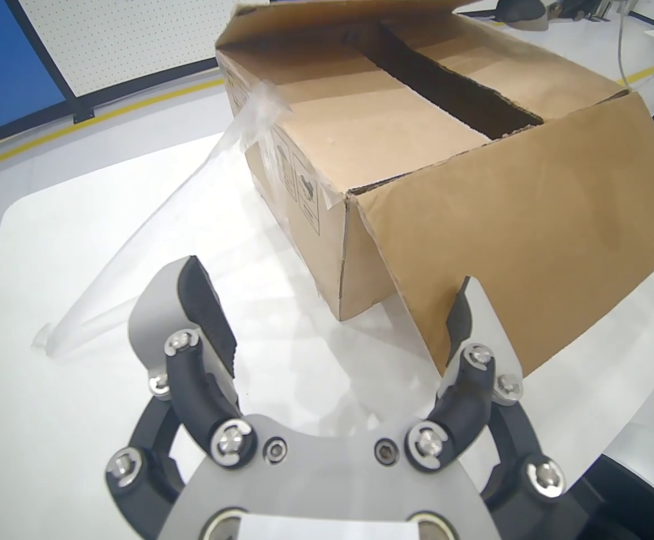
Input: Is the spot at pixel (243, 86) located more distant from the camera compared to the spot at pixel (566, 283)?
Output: yes
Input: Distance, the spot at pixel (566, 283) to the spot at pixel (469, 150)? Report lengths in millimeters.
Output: 109 millimeters
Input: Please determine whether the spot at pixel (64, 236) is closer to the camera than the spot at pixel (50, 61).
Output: yes
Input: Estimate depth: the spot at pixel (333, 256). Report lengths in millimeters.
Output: 185 millimeters
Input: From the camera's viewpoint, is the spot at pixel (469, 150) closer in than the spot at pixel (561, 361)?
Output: yes
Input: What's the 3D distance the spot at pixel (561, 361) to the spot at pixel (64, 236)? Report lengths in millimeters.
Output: 583 millimeters
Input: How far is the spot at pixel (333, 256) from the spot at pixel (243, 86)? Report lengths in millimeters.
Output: 157 millimeters
